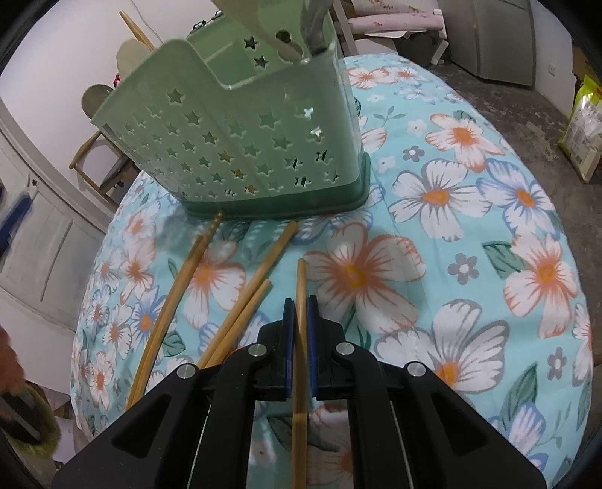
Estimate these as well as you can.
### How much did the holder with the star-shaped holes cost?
The photo doesn't show a price, so I can't tell what it cost.

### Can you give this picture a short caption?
Gripper reaching for a wooden stick

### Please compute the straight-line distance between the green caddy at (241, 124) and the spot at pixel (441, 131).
The estimated distance from the spot at pixel (441, 131) to the green caddy at (241, 124) is 15.5 cm.

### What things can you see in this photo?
I can see a black gripper, thin wooden sticks, a green holder with utensils in it, a floral-covered table, a chair and a door.

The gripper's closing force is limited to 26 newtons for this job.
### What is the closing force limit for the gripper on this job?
The gripper's closing force is limited to 26 newtons.

